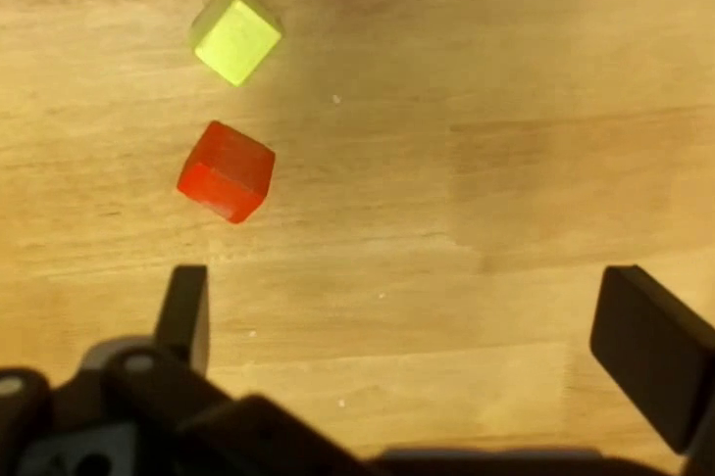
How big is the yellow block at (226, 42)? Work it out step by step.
Real size ≈ 3.6 cm
Endpoints: (208, 65), (258, 3)
Size in pixels = √((258 − 208)² + (65 − 3)²) = 80 px
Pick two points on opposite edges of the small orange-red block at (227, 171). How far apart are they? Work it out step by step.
Real size ≈ 4.3 cm
Endpoints: (191, 150), (266, 194)
Size in pixels = √((266 − 191)² + (194 − 150)²) = 87 px
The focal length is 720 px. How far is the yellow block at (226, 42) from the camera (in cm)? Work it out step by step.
Depth = focal length × real size ÷ size in pixels = 720 × 3.6 ÷ 80 = 32.4 cm
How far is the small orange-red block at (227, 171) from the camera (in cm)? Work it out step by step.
Depth = focal length × real size ÷ size in pixels = 720 × 4.3 ÷ 87 = 35.6 cm
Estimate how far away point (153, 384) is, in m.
0.109
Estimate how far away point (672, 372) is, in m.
0.131
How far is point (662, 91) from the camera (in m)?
0.370
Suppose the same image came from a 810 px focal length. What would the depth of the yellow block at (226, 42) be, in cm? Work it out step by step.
Depth = focal length × real size ÷ size in pixels = 810 × 3.6 ÷ 80 = 36.5 cm
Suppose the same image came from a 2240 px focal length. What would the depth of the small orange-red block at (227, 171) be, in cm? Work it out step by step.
Depth = focal length × real size ÷ size in pixels = 2240 × 4.3 ÷ 87 = 110.7 cm
